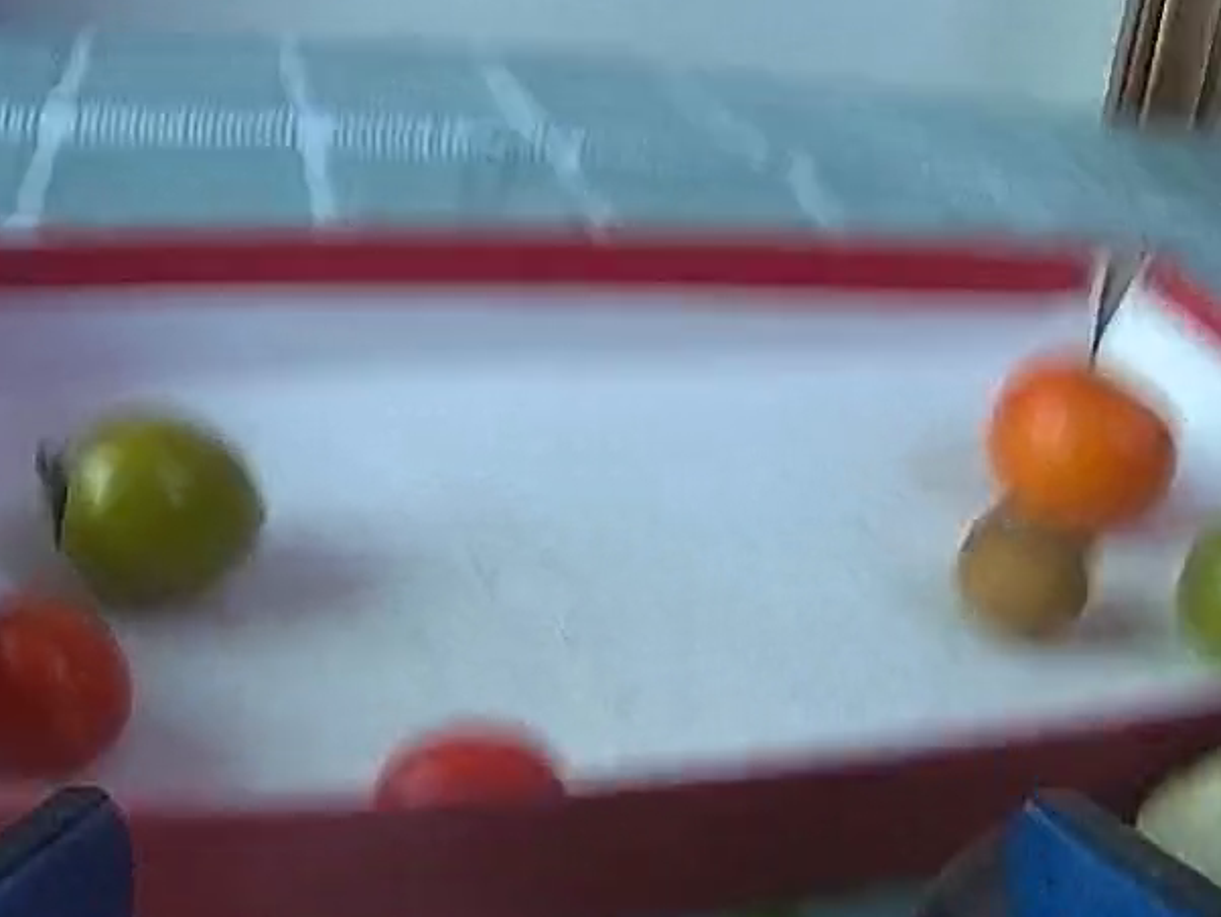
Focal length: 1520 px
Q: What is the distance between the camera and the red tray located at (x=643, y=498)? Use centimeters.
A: Roughly 31.4 cm.
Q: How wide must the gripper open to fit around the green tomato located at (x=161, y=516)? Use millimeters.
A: Roughly 33 mm.
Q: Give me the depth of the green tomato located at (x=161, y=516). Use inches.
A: Roughly 9.5 in.
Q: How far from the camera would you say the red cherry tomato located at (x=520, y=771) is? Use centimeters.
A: Roughly 19.5 cm.
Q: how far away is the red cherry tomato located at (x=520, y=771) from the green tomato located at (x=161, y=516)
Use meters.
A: Roughly 0.082 m.
